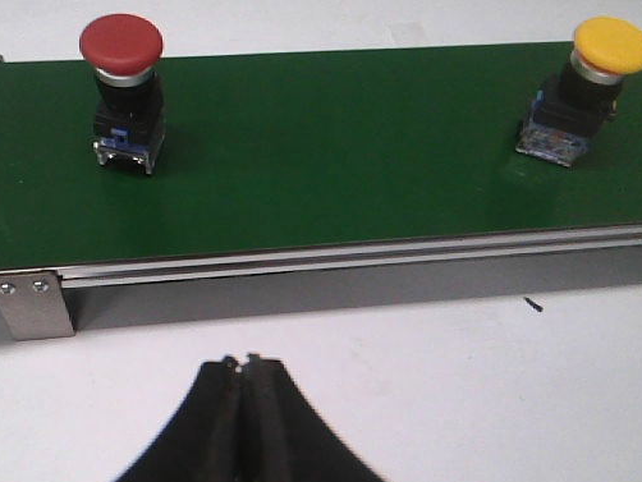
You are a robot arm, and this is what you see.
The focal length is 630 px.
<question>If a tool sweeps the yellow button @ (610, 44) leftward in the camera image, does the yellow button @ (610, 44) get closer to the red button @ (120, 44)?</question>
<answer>yes</answer>
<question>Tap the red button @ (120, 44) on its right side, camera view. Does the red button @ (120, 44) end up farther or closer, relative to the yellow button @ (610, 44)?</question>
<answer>farther</answer>
